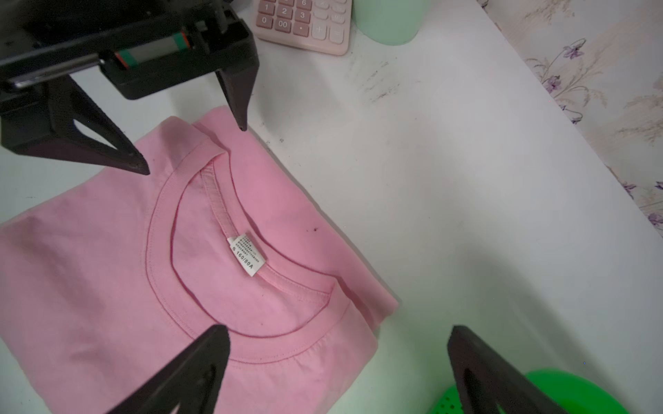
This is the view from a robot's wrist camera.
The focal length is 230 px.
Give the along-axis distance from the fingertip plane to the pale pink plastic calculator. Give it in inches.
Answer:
11.0 inches
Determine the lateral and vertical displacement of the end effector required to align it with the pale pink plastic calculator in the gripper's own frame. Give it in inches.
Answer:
left by 1.2 inches, up by 5.7 inches
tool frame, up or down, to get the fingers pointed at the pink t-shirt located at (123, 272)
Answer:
down
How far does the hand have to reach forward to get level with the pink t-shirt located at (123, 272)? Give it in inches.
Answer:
3.3 inches
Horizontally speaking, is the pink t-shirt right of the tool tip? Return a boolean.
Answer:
false
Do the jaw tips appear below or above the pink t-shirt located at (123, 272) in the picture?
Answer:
below
